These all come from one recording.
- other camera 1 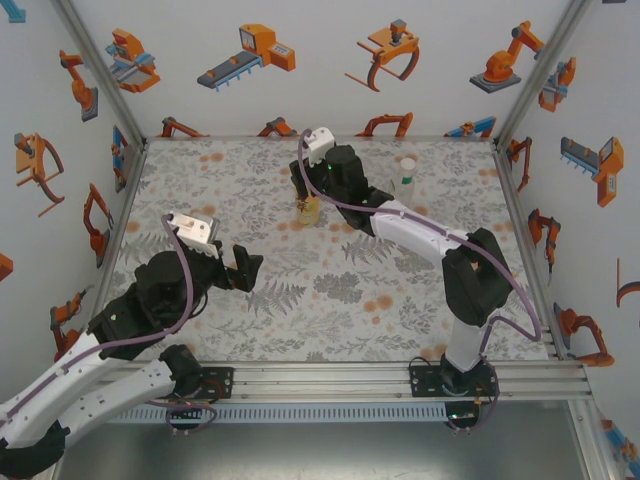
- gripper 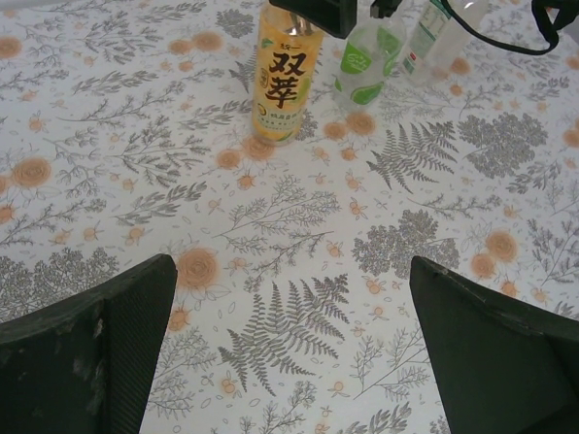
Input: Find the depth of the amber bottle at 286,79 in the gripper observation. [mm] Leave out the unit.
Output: 377
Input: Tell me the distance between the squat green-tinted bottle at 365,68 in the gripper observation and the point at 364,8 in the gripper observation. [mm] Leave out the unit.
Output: 243
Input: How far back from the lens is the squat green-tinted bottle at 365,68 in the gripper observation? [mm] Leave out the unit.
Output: 455
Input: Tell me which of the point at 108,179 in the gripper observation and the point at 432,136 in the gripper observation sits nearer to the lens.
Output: point at 108,179 in the gripper observation
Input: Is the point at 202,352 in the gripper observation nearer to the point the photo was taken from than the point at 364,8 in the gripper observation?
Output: Yes
